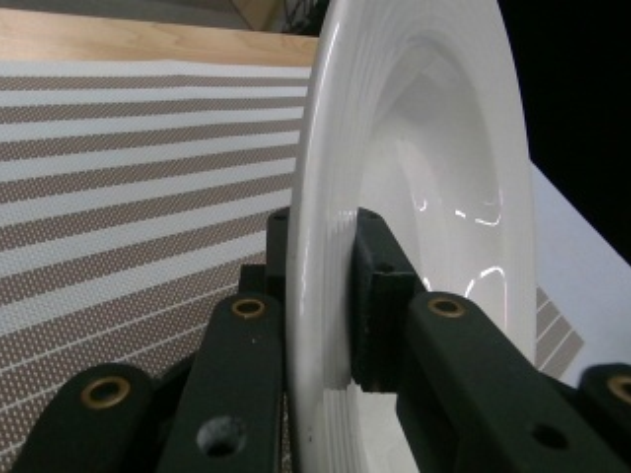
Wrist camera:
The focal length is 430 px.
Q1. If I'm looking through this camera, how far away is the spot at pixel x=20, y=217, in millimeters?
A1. Depth: 169 mm.

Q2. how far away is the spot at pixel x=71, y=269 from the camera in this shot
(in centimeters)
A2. Around 16.9 cm.

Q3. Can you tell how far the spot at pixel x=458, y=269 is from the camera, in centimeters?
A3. Maybe 19.1 cm.

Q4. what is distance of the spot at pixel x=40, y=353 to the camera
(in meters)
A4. It's about 0.146 m away.

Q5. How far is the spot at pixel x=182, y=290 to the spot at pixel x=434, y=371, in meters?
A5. Roughly 0.147 m.

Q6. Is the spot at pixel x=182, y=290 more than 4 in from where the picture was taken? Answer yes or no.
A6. Yes.

